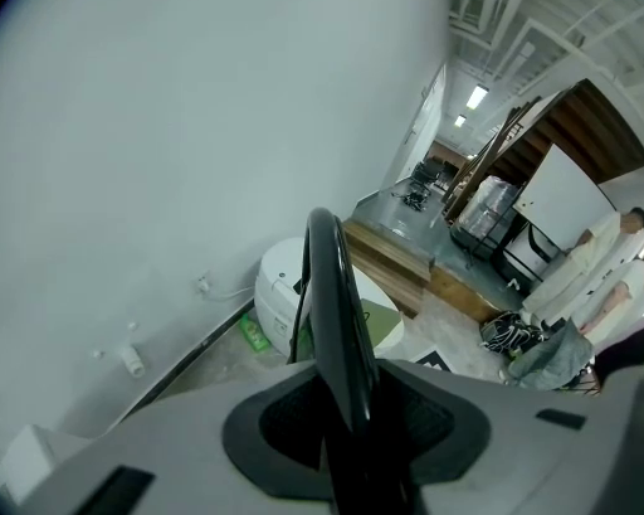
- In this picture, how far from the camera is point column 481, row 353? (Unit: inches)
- It's 50.1in away.
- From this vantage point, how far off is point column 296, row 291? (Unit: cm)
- Looks like 68.0cm.
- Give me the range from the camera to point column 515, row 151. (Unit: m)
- Point column 515, row 151 sits about 1.712m away.
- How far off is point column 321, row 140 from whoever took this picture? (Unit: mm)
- I'd estimate 842mm.
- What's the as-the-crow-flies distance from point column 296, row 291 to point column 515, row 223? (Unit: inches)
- Around 121.0in, point to point.
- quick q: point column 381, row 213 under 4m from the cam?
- yes
